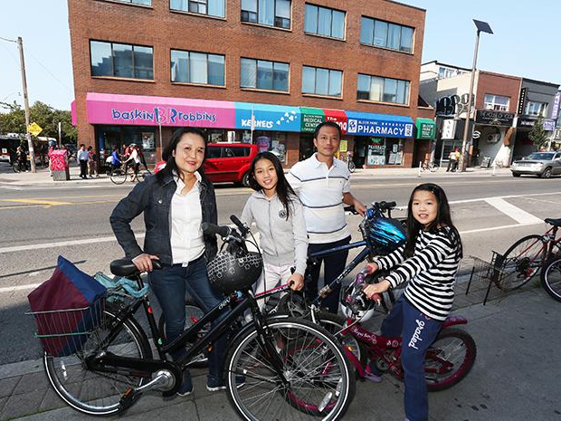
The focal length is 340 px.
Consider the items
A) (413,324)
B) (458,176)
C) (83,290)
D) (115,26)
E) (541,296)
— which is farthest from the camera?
(458,176)

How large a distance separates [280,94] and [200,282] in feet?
73.7

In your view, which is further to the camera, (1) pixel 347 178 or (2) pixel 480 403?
(1) pixel 347 178

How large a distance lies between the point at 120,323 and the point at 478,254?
634 centimetres

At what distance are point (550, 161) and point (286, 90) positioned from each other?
704 inches

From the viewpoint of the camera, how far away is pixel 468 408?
8.72 feet

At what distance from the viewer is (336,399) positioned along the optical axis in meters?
2.47

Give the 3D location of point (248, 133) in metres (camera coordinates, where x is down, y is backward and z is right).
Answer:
(-5.07, -22.68, -2.14)

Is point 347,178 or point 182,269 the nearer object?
point 182,269

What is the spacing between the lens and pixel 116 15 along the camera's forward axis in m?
18.5

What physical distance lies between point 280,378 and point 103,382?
1365 mm

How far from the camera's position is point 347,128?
82.5 ft

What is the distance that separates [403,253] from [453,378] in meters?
1.17

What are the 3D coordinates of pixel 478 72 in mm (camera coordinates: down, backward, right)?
(-12338, -31640, 17702)

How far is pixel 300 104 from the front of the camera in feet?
79.3

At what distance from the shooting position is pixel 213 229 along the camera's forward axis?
2165mm

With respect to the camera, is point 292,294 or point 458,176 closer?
point 292,294

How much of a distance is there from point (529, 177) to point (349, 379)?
92.3ft

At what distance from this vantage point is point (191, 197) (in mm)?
2508

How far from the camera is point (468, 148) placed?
3127cm

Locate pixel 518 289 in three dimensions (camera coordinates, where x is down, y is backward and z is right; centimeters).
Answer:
(108, -483, 324)

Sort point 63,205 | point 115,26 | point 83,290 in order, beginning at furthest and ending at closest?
point 115,26 > point 63,205 > point 83,290

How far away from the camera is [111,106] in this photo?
18.3 m
